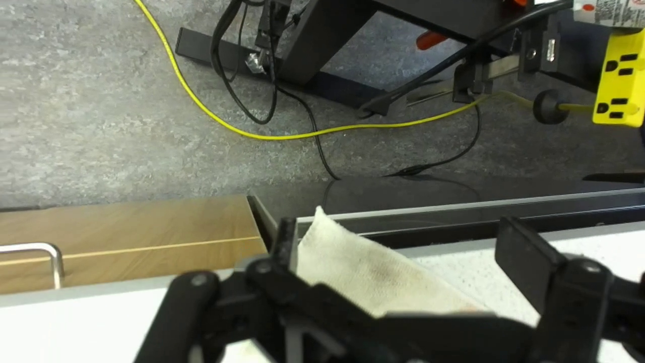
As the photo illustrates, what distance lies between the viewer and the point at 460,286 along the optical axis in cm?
26.6

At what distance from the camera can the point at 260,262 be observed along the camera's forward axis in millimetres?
116

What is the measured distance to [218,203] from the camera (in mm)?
736

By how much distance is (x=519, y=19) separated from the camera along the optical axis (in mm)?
312

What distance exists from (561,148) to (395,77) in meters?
0.67

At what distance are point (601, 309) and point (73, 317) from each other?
247 mm

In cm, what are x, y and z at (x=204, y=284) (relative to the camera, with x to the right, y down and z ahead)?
(-3.4, 2.9, 10.6)

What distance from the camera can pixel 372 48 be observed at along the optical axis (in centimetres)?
108.6

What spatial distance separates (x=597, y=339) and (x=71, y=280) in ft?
1.10

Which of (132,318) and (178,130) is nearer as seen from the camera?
(132,318)

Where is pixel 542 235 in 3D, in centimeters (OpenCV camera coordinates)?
(17.9, 4.4, 30.3)

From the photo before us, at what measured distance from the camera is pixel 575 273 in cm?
11.1

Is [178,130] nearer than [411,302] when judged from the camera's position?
No

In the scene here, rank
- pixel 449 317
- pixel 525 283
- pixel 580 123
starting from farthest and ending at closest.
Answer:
pixel 580 123
pixel 525 283
pixel 449 317

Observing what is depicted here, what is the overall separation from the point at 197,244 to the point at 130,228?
178mm

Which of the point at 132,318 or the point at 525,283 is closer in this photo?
the point at 525,283

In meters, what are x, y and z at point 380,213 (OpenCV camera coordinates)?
(0.063, 0.034, 0.409)

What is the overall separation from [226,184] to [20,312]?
817mm

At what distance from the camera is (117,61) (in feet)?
3.09

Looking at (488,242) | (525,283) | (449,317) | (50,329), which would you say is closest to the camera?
(449,317)

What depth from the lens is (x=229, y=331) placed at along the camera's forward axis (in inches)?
4.47

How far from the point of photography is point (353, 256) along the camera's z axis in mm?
244

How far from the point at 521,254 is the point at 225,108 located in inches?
37.51
